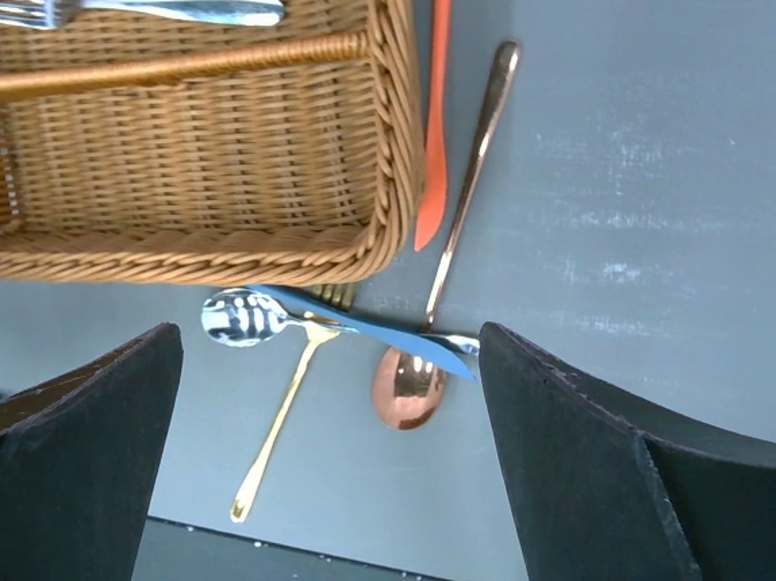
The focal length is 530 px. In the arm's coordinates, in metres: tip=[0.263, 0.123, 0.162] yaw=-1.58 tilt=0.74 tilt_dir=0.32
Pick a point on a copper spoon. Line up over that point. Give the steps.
Copper spoon: at (407, 381)
Spot straight below the gripper: (412, 251)
Error right in the picture ~ 0.002 m
Error up in the picture ~ -0.071 m
Picture right, in the arm's axes = (cos(yaw), sin(yaw)) = (cos(-1.58), sin(-1.58)) = (-0.009, -1.000)
Picture up, in the arm's axes = (-sin(yaw), cos(yaw)) = (1.000, -0.009)
Move = error right * picture right + error up * picture up = 0.002 * (-0.009, -1.000) + (-0.071) * (1.000, -0.009) = (-0.071, -0.001) m
New position = tip + move = (0.263, 0.123) + (-0.071, -0.001) = (0.192, 0.122) m
Length of the move = sqrt((-0.071)**2 + (-0.001)**2) = 0.071 m
Lined up before the move (within 0.02 m)? 0.071 >= 0.02, so no
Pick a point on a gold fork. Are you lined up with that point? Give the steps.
Gold fork: at (338, 296)
Spot straight below the gripper: (412, 251)
Error right in the picture ~ -0.042 m
Error up in the picture ~ -0.028 m
Picture right, in the arm's axes = (cos(yaw), sin(yaw)) = (cos(-1.58), sin(-1.58)) = (-0.009, -1.000)
Picture up, in the arm's axes = (-sin(yaw), cos(yaw)) = (1.000, -0.009)
Move = error right * picture right + error up * picture up = -0.042 * (-0.009, -1.000) + (-0.028) * (1.000, -0.009) = (-0.028, 0.042) m
New position = tip + move = (0.263, 0.123) + (-0.028, 0.042) = (0.235, 0.165) m
Length of the move = sqrt((-0.028)**2 + 0.042**2) = 0.050 m
Lined up (within 0.02 m)? 0.050 >= 0.02, so no
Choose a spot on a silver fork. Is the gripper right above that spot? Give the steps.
Silver fork: at (16, 0)
Spot straight below the gripper: (412, 251)
Error right in the picture ~ -0.229 m
Error up in the picture ~ 0.139 m
Picture right, in the arm's axes = (cos(yaw), sin(yaw)) = (cos(-1.58), sin(-1.58)) = (-0.009, -1.000)
Picture up, in the arm's axes = (-sin(yaw), cos(yaw)) = (1.000, -0.009)
Move = error right * picture right + error up * picture up = -0.229 * (-0.009, -1.000) + 0.139 * (1.000, -0.009) = (0.141, 0.228) m
New position = tip + move = (0.263, 0.123) + (0.141, 0.228) = (0.404, 0.351) m
Length of the move = sqrt(0.141**2 + 0.228**2) = 0.268 m
Lined up (within 0.02 m)? 0.268 >= 0.02, so no
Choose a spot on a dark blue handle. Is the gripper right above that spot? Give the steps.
Dark blue handle: at (411, 343)
Spot straight below the gripper: (412, 251)
Error right in the picture ~ 0.002 m
Error up in the picture ~ -0.051 m
Picture right, in the arm's axes = (cos(yaw), sin(yaw)) = (cos(-1.58), sin(-1.58)) = (-0.009, -1.000)
Picture up, in the arm's axes = (-sin(yaw), cos(yaw)) = (1.000, -0.009)
Move = error right * picture right + error up * picture up = 0.002 * (-0.009, -1.000) + (-0.051) * (1.000, -0.009) = (-0.051, -0.002) m
New position = tip + move = (0.263, 0.123) + (-0.051, -0.002) = (0.212, 0.121) m
Length of the move = sqrt((-0.051)**2 + (-0.002)**2) = 0.051 m
Lined up (within 0.02 m)? 0.051 >= 0.02, so no
